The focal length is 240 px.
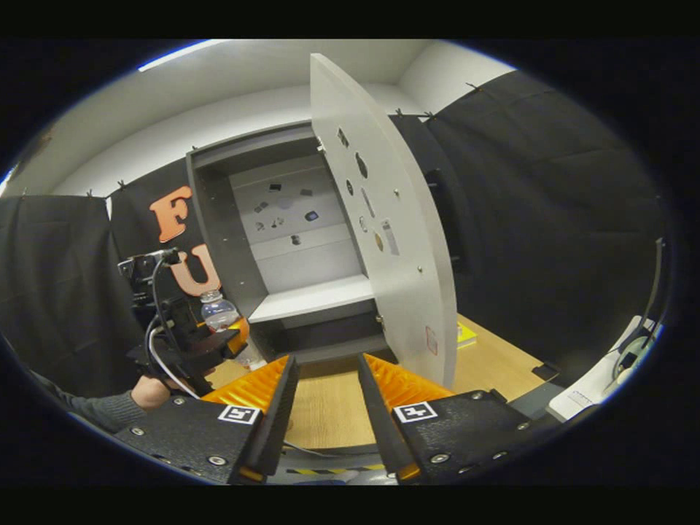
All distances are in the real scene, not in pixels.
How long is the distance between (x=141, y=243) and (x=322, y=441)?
135.3 centimetres

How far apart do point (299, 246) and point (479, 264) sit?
0.92 metres

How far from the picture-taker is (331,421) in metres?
0.49

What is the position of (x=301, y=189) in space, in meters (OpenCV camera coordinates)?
(-0.197, -0.346, 0.917)

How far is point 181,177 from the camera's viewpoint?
0.90 m

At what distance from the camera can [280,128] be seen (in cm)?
58.2

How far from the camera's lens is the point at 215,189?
62.7 cm

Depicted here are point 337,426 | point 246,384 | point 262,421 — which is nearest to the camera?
point 262,421

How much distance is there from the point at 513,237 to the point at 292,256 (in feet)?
3.47

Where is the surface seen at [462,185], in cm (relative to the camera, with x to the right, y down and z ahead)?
(60.6, -45.8, 107.3)

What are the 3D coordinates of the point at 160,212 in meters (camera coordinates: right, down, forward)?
(-0.986, -0.314, 0.905)

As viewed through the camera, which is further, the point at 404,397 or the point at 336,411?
the point at 336,411

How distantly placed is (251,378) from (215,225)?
602 mm

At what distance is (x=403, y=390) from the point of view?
99 mm

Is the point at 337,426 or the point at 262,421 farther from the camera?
the point at 337,426

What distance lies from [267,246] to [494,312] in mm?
1242

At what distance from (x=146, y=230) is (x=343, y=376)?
1.28 meters

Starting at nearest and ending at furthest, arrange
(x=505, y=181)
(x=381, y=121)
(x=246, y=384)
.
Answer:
(x=246, y=384)
(x=381, y=121)
(x=505, y=181)

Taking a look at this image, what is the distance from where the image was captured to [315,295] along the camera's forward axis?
0.79 m

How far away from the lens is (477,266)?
1.11 m

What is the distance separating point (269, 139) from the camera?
23.06 inches

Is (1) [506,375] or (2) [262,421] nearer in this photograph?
(2) [262,421]

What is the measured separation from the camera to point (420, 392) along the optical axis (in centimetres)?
9.6
